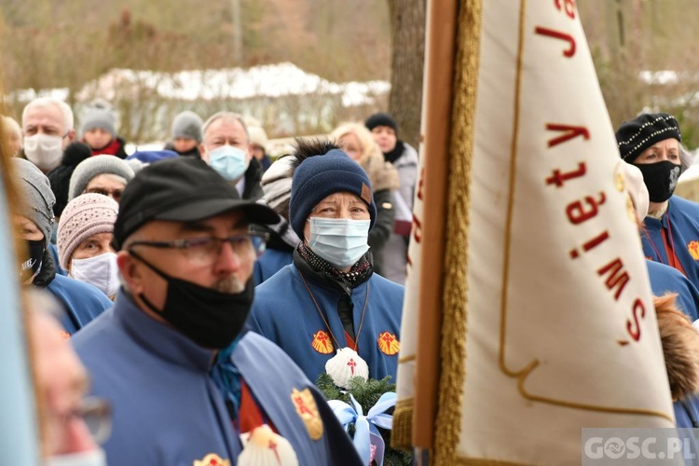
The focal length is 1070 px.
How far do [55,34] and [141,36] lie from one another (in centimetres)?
263

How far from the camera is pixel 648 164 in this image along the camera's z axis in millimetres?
6637

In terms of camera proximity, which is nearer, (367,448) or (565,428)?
(565,428)

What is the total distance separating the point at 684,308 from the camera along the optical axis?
5.60 meters

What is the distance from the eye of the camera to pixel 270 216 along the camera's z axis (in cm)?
301

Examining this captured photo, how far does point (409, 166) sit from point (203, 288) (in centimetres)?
736

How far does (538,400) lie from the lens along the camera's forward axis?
2629mm

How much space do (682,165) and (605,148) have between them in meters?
4.69

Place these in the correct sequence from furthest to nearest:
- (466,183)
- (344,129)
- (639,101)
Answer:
(639,101) > (344,129) > (466,183)

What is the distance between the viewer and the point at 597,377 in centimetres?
264

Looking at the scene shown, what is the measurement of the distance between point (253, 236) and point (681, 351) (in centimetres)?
153

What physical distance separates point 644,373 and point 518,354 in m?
0.33

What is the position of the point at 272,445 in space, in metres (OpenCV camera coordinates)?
(-0.21, 0.58, 2.95)

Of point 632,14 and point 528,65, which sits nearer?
point 528,65

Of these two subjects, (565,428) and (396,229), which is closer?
(565,428)

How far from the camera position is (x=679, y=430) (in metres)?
3.57

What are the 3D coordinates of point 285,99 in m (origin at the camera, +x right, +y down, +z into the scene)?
(-1.28, -2.67, 21.47)

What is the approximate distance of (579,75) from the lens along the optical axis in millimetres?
2707

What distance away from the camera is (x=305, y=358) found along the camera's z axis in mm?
4590

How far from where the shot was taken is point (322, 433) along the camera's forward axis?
3.24 meters

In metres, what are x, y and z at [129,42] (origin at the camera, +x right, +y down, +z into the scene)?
(-4.60, -3.98, 22.41)

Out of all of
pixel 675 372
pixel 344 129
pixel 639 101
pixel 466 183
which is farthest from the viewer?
pixel 639 101

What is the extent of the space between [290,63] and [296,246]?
63.3 ft
